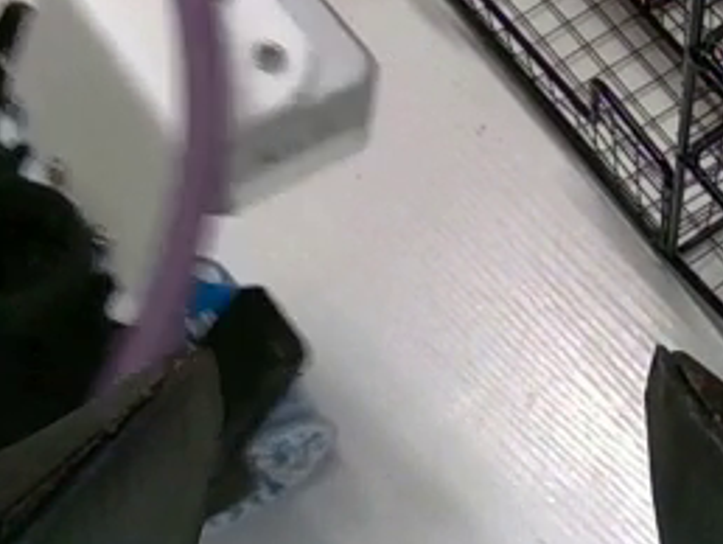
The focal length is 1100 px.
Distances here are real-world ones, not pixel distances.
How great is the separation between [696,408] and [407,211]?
0.321 meters

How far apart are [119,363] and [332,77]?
0.226ft

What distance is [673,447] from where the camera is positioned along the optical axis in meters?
0.131

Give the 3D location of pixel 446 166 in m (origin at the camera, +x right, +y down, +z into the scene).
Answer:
(0.035, -0.042, 0.440)

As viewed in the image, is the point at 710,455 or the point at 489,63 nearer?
the point at 710,455

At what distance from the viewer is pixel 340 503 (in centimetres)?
40.0

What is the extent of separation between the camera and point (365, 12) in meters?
0.477

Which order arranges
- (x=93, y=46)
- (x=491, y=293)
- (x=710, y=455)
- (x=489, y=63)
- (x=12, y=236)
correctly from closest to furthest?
1. (x=710, y=455)
2. (x=93, y=46)
3. (x=12, y=236)
4. (x=491, y=293)
5. (x=489, y=63)

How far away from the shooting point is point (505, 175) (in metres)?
0.432

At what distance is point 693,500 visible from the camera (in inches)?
4.70

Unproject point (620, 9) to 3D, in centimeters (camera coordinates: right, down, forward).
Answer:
(10.8, -10.9, 44.5)

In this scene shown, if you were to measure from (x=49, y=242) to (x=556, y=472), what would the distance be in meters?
0.214

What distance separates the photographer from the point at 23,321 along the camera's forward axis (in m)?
0.221

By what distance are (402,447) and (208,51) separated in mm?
230

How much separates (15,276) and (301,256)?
211mm

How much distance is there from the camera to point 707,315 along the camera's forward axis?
391 millimetres

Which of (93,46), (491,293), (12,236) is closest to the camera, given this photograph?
(93,46)

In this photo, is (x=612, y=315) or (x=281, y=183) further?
(x=612, y=315)

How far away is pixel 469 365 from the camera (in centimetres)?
40.7

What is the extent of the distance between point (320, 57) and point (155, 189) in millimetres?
40

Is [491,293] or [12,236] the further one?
[491,293]

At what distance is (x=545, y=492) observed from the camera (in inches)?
15.09

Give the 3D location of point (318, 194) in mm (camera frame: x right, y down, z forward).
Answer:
(-17, -31, 449)
